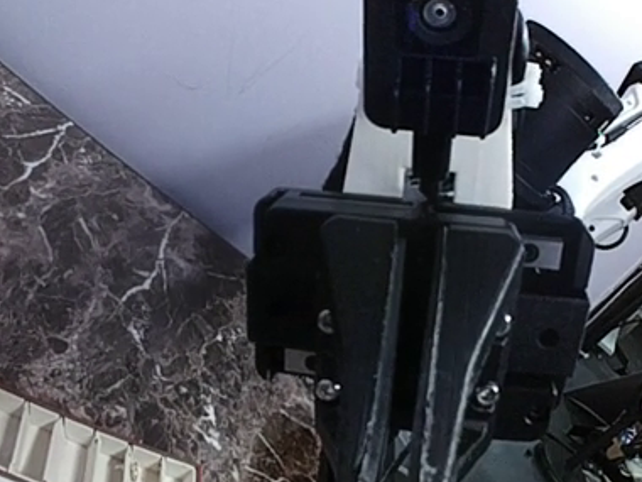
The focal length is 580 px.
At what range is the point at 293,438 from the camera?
0.499 metres

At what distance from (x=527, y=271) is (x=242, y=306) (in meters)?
0.463

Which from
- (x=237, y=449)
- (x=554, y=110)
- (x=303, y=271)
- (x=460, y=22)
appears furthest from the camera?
(x=237, y=449)

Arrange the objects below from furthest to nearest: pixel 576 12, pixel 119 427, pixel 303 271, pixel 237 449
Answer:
pixel 576 12, pixel 237 449, pixel 119 427, pixel 303 271

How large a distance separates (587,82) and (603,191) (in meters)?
0.142

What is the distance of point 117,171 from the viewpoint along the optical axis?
0.630 m

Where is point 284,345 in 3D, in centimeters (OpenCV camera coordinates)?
(-1.2, 3.3, 18.4)

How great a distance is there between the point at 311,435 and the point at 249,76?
16.21 inches

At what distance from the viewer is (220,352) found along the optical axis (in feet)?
1.726

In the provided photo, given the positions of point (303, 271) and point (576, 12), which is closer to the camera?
point (303, 271)

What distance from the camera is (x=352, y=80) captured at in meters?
0.659

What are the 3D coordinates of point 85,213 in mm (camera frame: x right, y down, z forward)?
(-231, -26, 537)

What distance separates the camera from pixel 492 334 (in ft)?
0.387

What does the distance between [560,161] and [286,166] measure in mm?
505

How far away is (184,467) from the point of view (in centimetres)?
36.7

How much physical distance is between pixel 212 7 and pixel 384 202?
56.4cm

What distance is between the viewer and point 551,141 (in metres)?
0.219

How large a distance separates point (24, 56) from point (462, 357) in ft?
2.532

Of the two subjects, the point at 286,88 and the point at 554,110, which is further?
the point at 286,88

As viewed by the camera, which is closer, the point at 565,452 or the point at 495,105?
the point at 495,105

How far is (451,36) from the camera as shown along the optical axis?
0.416ft

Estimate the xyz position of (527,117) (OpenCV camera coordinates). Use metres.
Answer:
(0.081, -0.049, 0.215)

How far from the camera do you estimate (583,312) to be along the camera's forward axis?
0.528 feet
